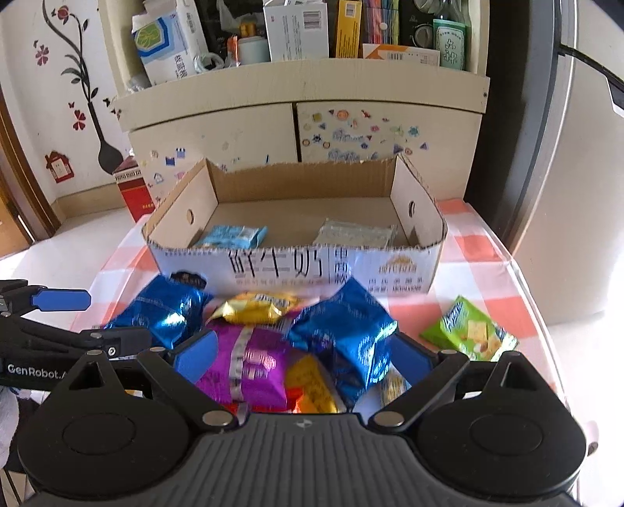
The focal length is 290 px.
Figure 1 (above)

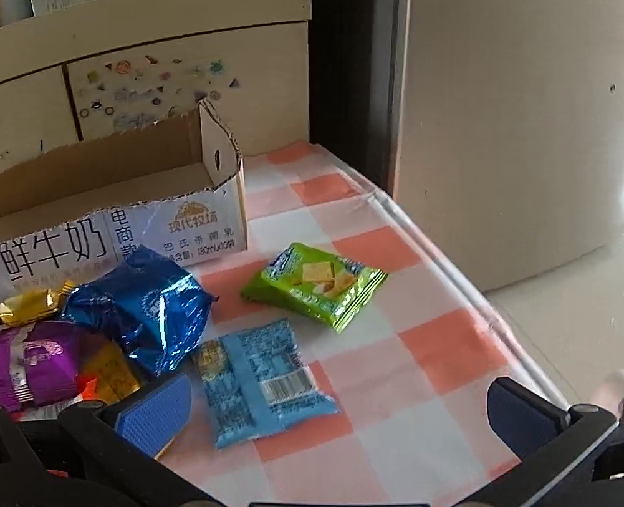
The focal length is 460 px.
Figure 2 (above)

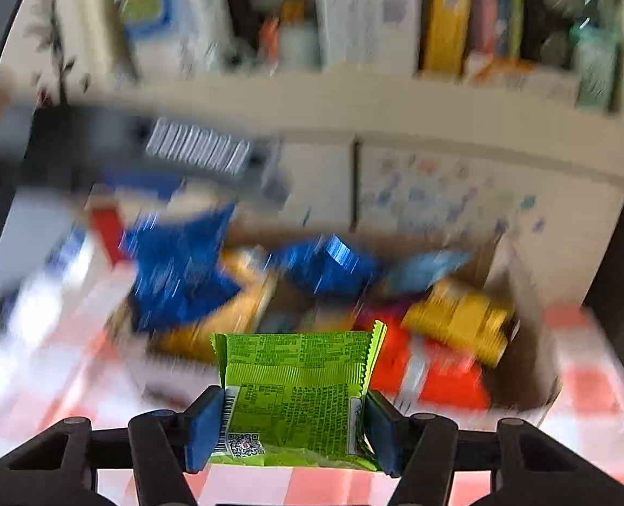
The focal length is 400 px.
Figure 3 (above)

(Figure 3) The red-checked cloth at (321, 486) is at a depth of 22.7 cm.
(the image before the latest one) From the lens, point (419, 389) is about 26.2 cm away.
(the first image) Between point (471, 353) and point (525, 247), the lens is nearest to point (471, 353).
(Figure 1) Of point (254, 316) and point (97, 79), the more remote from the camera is point (97, 79).
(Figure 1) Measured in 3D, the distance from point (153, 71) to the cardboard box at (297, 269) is 36.2 cm.
